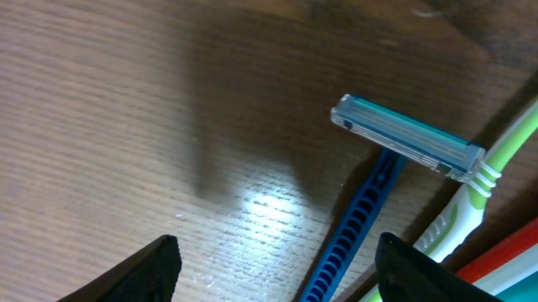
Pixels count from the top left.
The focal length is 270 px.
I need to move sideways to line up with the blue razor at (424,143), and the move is 1.8 inches to the right.
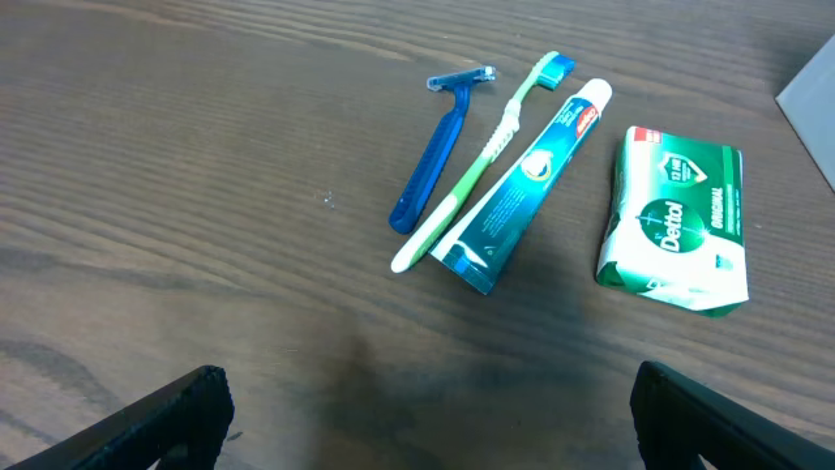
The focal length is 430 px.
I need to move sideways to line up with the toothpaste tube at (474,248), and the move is 1.0 inches to the right.
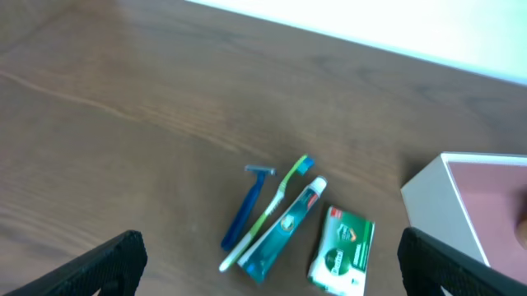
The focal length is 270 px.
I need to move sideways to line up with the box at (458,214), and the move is 7.5 inches to the right.
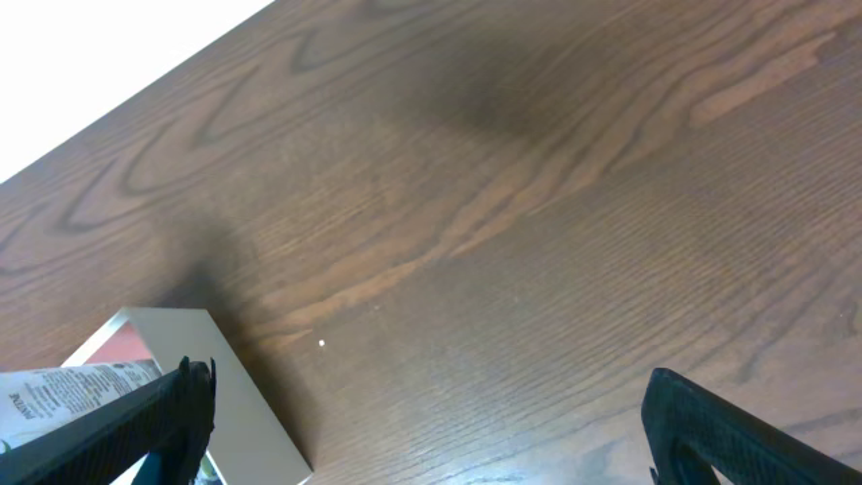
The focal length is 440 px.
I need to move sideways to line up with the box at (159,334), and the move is 8.6 inches to the left.
